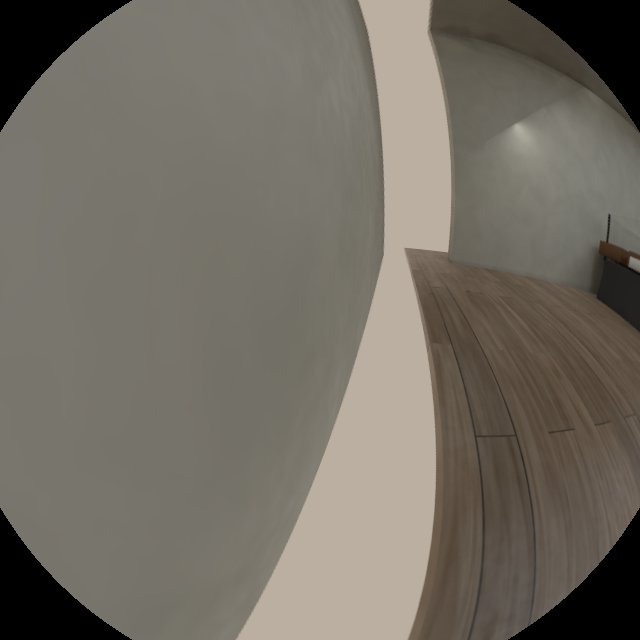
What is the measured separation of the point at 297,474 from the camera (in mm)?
283

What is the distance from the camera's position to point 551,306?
42.48 inches

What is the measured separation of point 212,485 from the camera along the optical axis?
11.1 cm

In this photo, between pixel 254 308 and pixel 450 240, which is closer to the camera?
pixel 254 308

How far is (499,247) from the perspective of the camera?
6.039ft

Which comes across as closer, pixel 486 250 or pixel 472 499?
pixel 472 499

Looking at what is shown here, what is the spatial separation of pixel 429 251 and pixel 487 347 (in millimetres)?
2419

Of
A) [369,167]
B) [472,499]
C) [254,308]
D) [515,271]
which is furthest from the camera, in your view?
[515,271]

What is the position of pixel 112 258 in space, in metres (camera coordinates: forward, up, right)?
(0.055, 0.023, -0.076)

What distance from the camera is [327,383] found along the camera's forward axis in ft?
1.30

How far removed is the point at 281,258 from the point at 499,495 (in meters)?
0.61

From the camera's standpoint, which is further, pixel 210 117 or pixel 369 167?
pixel 369 167

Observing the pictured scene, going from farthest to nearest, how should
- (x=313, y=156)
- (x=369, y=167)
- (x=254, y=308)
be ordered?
(x=369, y=167) > (x=313, y=156) > (x=254, y=308)

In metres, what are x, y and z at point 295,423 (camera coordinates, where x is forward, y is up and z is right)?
(0.257, -0.129, -0.031)

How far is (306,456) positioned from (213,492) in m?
0.24

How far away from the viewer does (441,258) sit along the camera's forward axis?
2350mm

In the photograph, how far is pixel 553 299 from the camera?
1.20m

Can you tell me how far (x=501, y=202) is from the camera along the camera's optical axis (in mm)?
1612

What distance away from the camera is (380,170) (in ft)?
4.79

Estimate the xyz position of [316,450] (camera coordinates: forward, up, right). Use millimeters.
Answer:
(377, -249, -7)

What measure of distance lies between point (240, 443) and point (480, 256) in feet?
8.93

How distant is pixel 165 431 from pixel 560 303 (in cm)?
241.5

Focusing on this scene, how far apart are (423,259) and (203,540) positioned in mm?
2633
